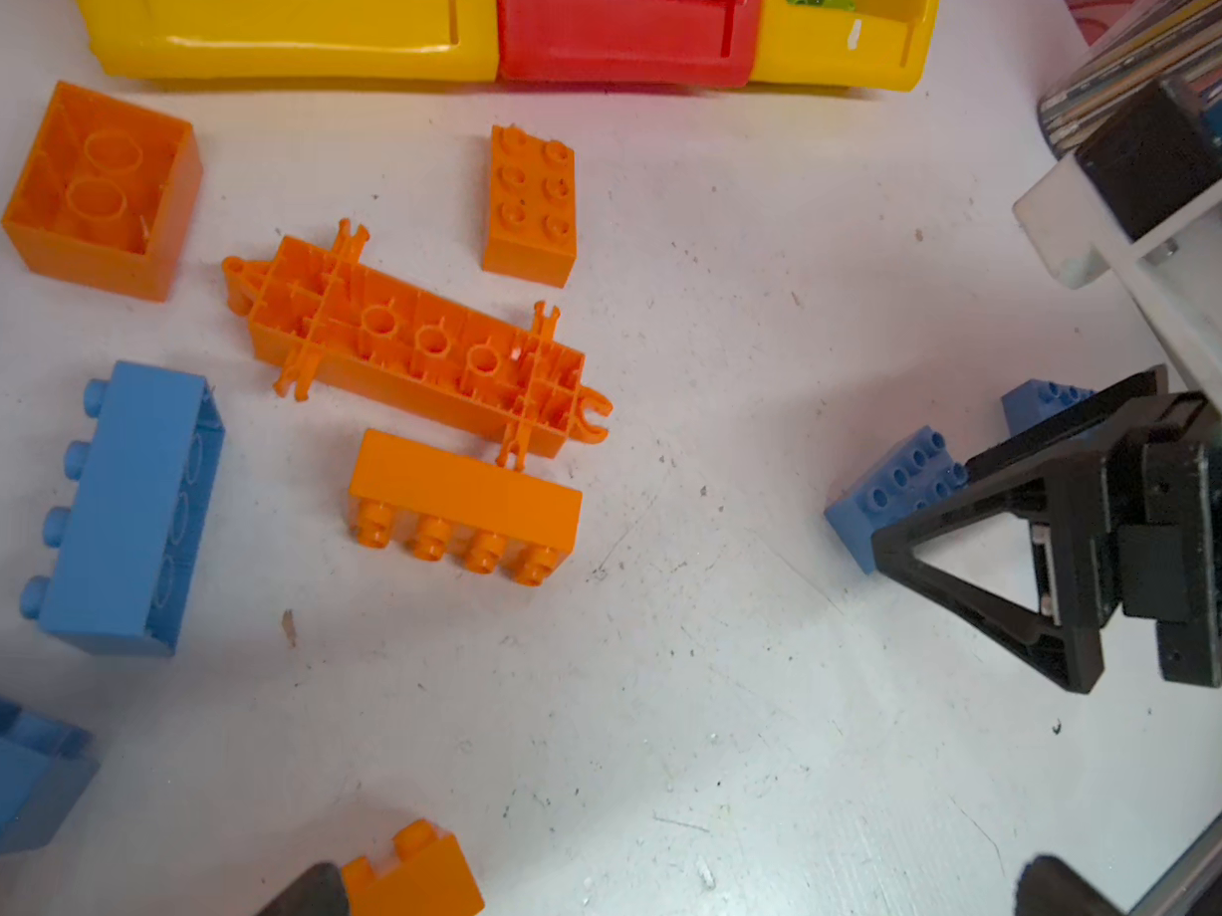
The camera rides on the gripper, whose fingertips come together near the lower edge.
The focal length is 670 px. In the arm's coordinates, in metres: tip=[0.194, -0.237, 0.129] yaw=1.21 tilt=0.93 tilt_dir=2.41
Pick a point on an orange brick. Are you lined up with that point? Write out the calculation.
Orange brick: at (114, 173)
Going straight down, the gripper lands at: (489, 862)
Gap right in the picture ≈ -0.125 m
Gap up in the picture ≈ 0.170 m
Picture right, in the arm's axes = (cos(yaw), sin(yaw)) = (cos(1.21), sin(1.21)) = (0.353, 0.936)
Picture up, in the arm's axes = (-sin(yaw), cos(yaw)) = (-0.936, 0.353)
Move = gap right × picture right + gap up × picture up = -0.125 × (0.353, 0.936) + 0.170 × (-0.936, 0.353) = (-0.203, -0.057) m
Goal = tip + move = (0.194, -0.237) + (-0.203, -0.057) = (-0.009, -0.294) m
Length of the move = √((-0.203)² + (-0.057)²) = 0.211 m
Lined up (within 0.02 m)? 0.211 ≥ 0.02, so no
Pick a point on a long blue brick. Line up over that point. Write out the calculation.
Long blue brick: at (917, 476)
Going straight down, the gripper lands at: (489, 862)
Gap right in the picture ≈ 0.163 m
Gap up in the picture ≈ 0.136 m
Picture right, in the arm's axes = (cos(yaw), sin(yaw)) = (cos(1.21), sin(1.21)) = (0.353, 0.936)
Picture up, in the arm's axes = (-sin(yaw), cos(yaw)) = (-0.936, 0.353)
Move = gap right × picture right + gap up × picture up = 0.163 × (0.353, 0.936) + 0.136 × (-0.936, 0.353) = (-0.070, 0.201) m
Goal = tip + move = (0.194, -0.237) + (-0.070, 0.201) = (0.124, -0.036) m
Length of the move = √((-0.070)² + 0.201²) = 0.213 m
Already lined up (within 0.02 m)? 0.213 ≥ 0.02, so no
